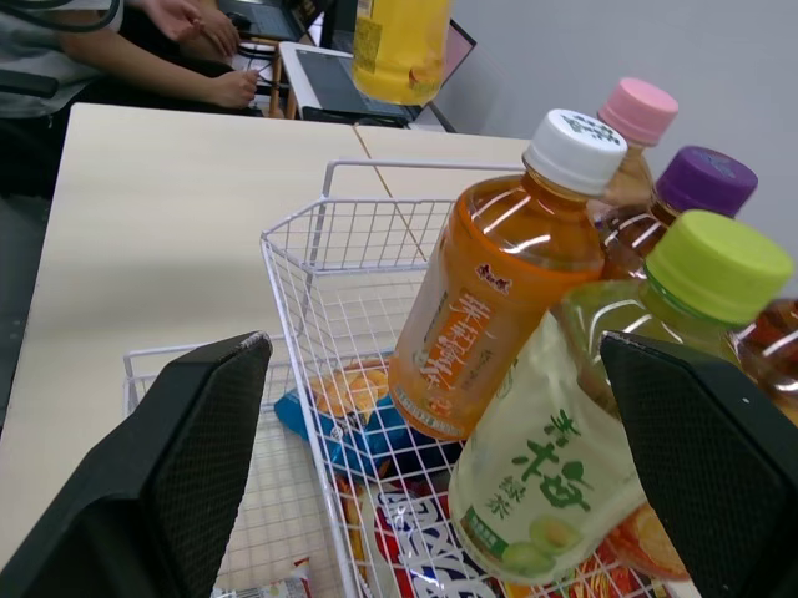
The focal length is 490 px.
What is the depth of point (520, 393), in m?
0.180
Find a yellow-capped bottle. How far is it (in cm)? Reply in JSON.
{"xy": [400, 34], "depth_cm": 32.0}
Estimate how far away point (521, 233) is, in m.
0.186
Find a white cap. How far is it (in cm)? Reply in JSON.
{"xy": [575, 150], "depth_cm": 17.0}
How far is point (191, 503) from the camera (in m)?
0.065
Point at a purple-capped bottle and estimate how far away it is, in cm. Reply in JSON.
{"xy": [702, 180], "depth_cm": 18.8}
